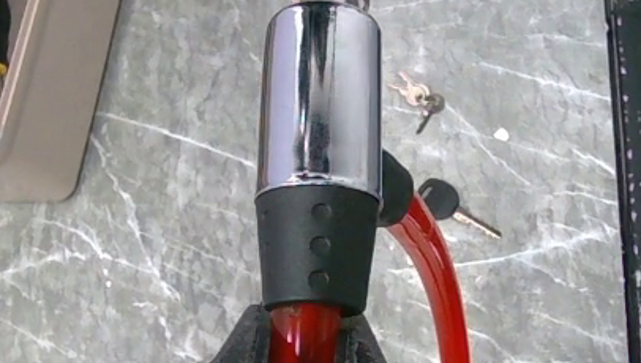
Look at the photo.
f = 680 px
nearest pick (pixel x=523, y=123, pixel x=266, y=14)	Pixel x=523, y=123.
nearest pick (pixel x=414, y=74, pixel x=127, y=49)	Pixel x=414, y=74.
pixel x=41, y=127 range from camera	49.5 centimeters.
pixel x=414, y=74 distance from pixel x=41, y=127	27.0 centimeters.
